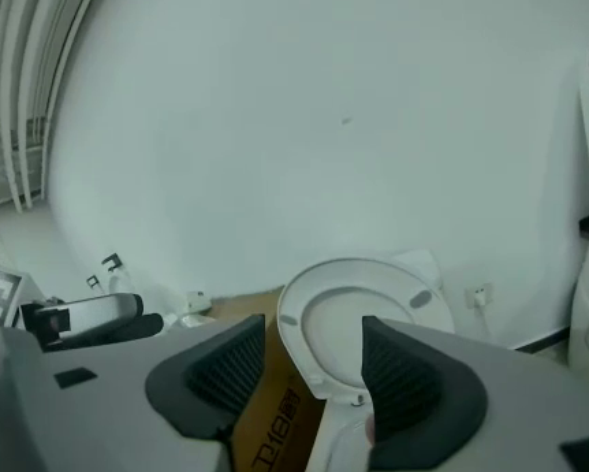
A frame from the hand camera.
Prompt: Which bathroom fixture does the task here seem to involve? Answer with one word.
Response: Toilet

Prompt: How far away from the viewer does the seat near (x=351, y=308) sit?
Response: The camera is 381 millimeters from the seat near (x=351, y=308).

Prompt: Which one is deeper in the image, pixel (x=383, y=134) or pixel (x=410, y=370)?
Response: Pixel (x=383, y=134), I'd say.

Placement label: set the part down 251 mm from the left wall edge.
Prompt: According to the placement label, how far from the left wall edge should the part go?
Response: 251 mm

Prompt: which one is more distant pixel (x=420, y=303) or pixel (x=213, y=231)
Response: Probably pixel (x=213, y=231).

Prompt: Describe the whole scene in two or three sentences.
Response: A gripper with two dark, ridged pads reaches towards a white toilet whose seat is raised, in front of a plain pale wall. A brown cardboard box with dark printed characters is beside it, and a wall socket with something plugged in is to the right. Pale pipes run along the upper left, and another gripper-like device shows at the left edge.

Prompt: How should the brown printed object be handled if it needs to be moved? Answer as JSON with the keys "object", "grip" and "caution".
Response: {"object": "brown cardboard box", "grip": "hold it by an edge or support it from opposite sides", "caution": "avoid crushing the cardboard or knocking nearby items"}

